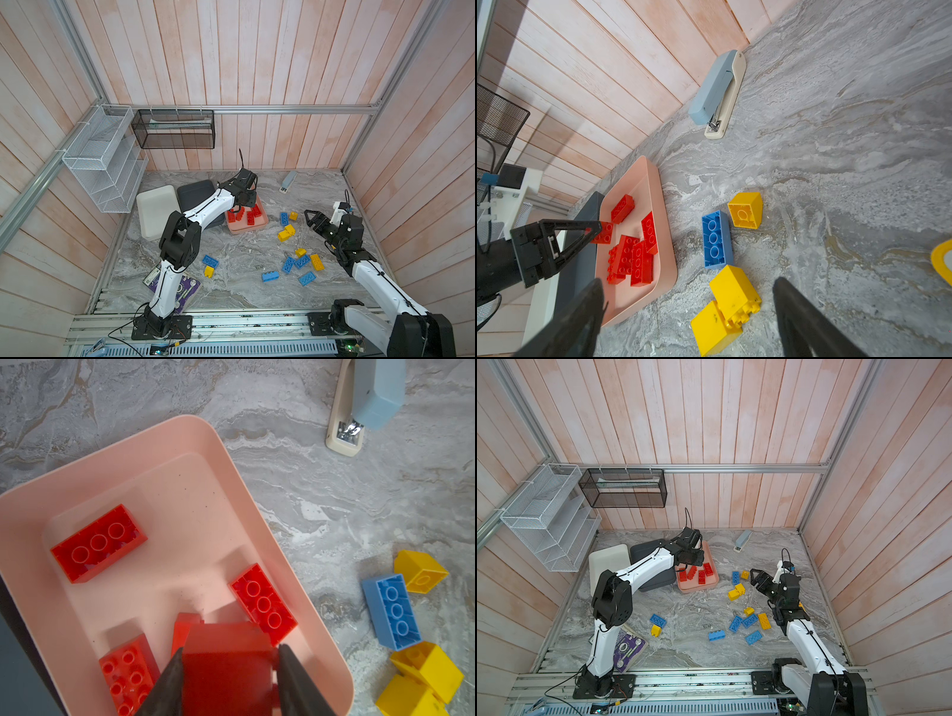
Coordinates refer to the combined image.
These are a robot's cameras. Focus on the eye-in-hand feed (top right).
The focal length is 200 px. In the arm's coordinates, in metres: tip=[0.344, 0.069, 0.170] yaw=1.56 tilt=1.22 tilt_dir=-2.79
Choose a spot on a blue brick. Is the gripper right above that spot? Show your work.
Blue brick: pixel (714, 238)
Spot straight below the gripper: (800, 304)
Gap right in the image ~ -0.080 m
Gap up in the image ~ 0.072 m
Image right, in the arm's axes = (cos(yaw), sin(yaw)) = (cos(1.56), sin(1.56)) = (0.011, 1.000)
Image up, in the arm's axes = (-sin(yaw), cos(yaw)) = (-1.000, 0.011)
Move = gap right * image right + gap up * image up = -0.080 * (0.011, 1.000) + 0.072 * (-1.000, 0.011) = (-0.073, -0.079) m
Goal = tip + move = (0.344, 0.069) + (-0.073, -0.079) = (0.271, -0.010) m
Distance to move = sqrt((-0.073)**2 + (-0.079)**2) = 0.108 m
Lined up (within 0.02 m)? 0.108 >= 0.02, so no
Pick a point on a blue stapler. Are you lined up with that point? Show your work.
Blue stapler: pixel (717, 92)
Spot straight below the gripper: (800, 304)
Gap right in the image ~ -0.027 m
Gap up in the image ~ 0.280 m
Image right, in the arm's axes = (cos(yaw), sin(yaw)) = (cos(1.56), sin(1.56)) = (0.011, 1.000)
Image up, in the arm's axes = (-sin(yaw), cos(yaw)) = (-1.000, 0.011)
Move = gap right * image right + gap up * image up = -0.027 * (0.011, 1.000) + 0.280 * (-1.000, 0.011) = (-0.280, -0.024) m
Goal = tip + move = (0.344, 0.069) + (-0.280, -0.024) = (0.064, 0.045) m
Distance to move = sqrt((-0.280)**2 + (-0.024)**2) = 0.281 m
Lined up (within 0.02 m)? 0.281 >= 0.02, so no
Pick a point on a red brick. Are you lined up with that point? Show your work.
Red brick: pixel (604, 232)
Spot straight below the gripper: (800, 304)
Gap right in the image ~ -0.242 m
Gap up in the image ~ 0.099 m
Image right, in the arm's axes = (cos(yaw), sin(yaw)) = (cos(1.56), sin(1.56)) = (0.011, 1.000)
Image up, in the arm's axes = (-sin(yaw), cos(yaw)) = (-1.000, 0.011)
Move = gap right * image right + gap up * image up = -0.242 * (0.011, 1.000) + 0.099 * (-1.000, 0.011) = (-0.102, -0.241) m
Goal = tip + move = (0.344, 0.069) + (-0.102, -0.241) = (0.242, -0.172) m
Distance to move = sqrt((-0.102)**2 + (-0.241)**2) = 0.262 m
Lined up (within 0.02 m)? 0.262 >= 0.02, so no
